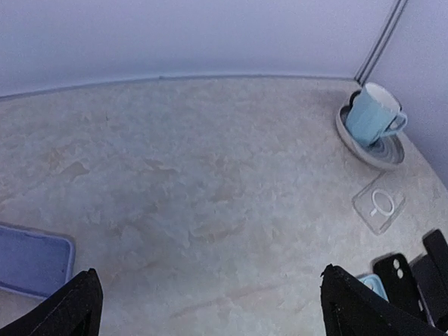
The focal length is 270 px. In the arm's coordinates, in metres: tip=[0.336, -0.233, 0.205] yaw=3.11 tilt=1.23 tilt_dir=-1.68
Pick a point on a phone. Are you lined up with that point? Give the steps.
Phone: at (393, 269)
Going straight down, the gripper lands at: (171, 332)
Gap right in the image ≈ 0.322 m
Gap up in the image ≈ 0.056 m
Image right, in the arm's axes = (cos(yaw), sin(yaw)) = (cos(3.11), sin(3.11)) = (-1.000, 0.032)
Image up, in the arm's axes = (-sin(yaw), cos(yaw)) = (-0.032, -1.000)
Move = gap right · image right + gap up · image up = 0.322 · (-1.000, 0.032) + 0.056 · (-0.032, -1.000) = (-0.324, -0.046) m
New position = tip + move = (0.336, -0.233) + (-0.324, -0.046) = (0.012, -0.279) m
Distance to move = √((-0.324)² + (-0.046)²) = 0.327 m
Lined up (within 0.02 m)? 0.327 ≥ 0.02, so no
